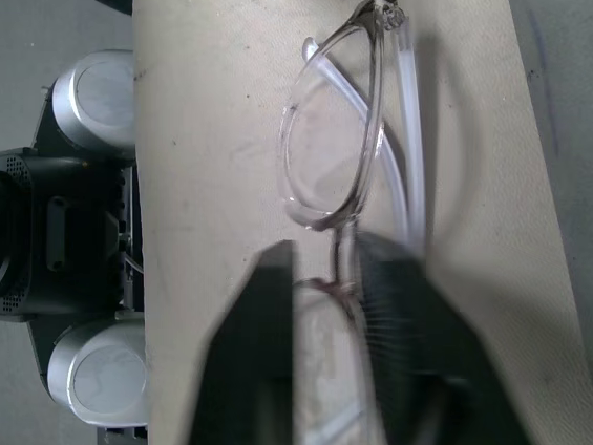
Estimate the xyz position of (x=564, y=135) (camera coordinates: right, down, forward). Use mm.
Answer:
(57, -19, 90)

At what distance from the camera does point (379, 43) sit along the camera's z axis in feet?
0.338

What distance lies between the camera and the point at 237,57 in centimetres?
14.5

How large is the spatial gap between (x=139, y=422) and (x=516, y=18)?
0.337 m

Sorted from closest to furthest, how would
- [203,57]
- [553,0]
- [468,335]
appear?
[468,335], [553,0], [203,57]

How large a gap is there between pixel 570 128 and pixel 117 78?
346mm

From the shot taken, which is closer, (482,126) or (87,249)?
(482,126)

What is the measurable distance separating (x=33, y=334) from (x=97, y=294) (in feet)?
0.174

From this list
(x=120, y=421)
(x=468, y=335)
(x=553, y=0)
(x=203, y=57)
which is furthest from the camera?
(x=120, y=421)

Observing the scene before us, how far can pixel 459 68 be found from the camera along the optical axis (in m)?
0.101

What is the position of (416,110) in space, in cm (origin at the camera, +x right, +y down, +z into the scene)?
(2.9, -2.7, 10.2)

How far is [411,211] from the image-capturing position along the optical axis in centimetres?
9.8

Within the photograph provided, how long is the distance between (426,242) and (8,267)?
0.279 meters

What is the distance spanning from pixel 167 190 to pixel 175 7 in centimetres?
7.0

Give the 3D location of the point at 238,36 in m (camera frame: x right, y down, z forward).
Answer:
(-0.020, -0.065, 0.145)

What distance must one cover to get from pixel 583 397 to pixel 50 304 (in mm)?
319

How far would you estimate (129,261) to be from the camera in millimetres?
353

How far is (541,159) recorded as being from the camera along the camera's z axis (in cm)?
9.1

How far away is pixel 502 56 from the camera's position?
0.096 m

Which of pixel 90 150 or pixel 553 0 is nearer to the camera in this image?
pixel 553 0

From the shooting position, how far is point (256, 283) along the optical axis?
7.7 centimetres

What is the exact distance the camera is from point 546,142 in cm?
9.1

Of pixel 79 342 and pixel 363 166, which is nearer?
pixel 363 166
